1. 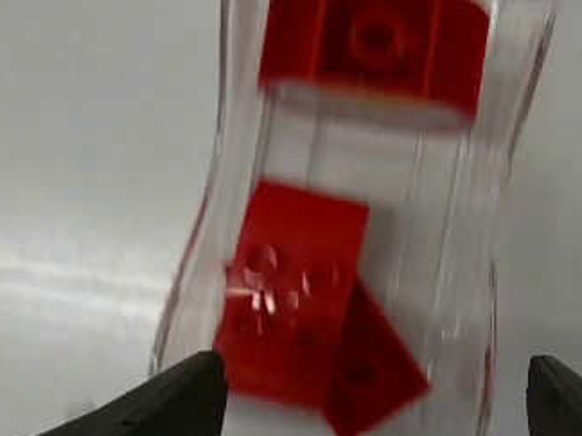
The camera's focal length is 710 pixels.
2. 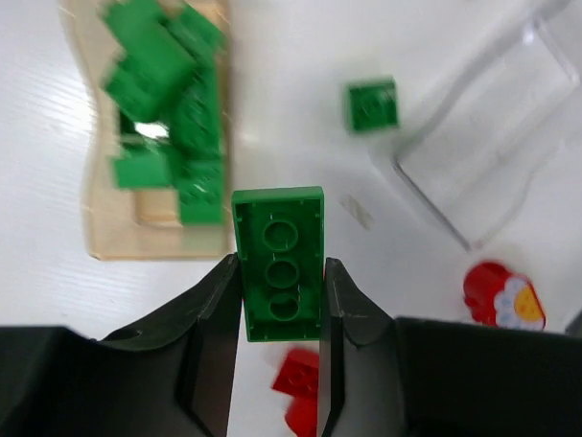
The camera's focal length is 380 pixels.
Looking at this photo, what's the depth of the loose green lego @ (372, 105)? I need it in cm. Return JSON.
{"answer_cm": 24.8}
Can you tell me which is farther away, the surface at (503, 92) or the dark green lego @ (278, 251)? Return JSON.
{"answer": "surface at (503, 92)"}
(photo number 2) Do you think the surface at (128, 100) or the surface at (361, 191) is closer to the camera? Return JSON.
{"answer": "surface at (128, 100)"}
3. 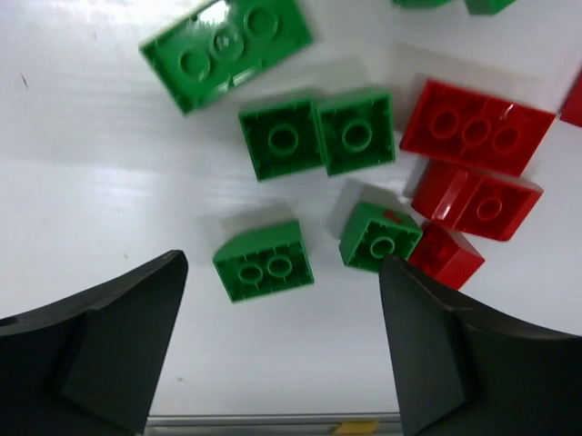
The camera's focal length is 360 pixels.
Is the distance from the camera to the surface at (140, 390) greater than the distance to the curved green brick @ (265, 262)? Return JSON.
{"answer": false}
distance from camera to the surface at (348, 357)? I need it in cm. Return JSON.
{"answer_cm": 26.3}
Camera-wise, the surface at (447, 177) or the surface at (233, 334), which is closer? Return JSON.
{"answer": "surface at (447, 177)"}
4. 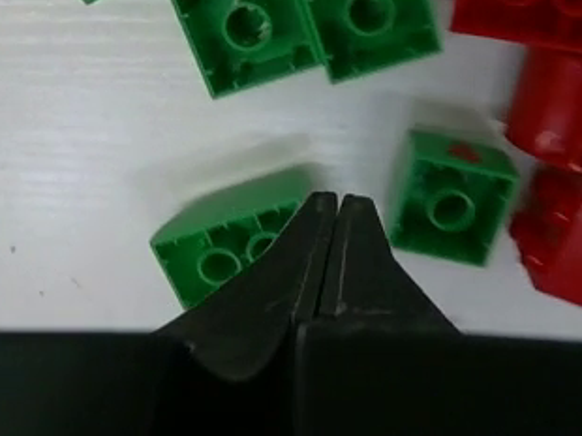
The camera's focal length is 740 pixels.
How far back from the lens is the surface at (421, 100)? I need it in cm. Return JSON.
{"answer_cm": 21.9}
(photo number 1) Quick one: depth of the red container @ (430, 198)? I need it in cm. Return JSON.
{"answer_cm": 22.6}
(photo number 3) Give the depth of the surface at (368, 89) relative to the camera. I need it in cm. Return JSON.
{"answer_cm": 16.7}
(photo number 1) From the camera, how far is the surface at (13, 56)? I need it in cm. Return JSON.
{"answer_cm": 24.2}
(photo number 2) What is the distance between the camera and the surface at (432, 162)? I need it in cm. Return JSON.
{"answer_cm": 28.1}
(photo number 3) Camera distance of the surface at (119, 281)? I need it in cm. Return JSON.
{"answer_cm": 10.7}
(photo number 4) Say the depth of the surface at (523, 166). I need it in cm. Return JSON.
{"answer_cm": 22.6}
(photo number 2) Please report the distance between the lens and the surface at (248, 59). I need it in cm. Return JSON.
{"answer_cm": 25.7}
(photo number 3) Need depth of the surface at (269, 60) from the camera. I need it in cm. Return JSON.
{"answer_cm": 14.6}
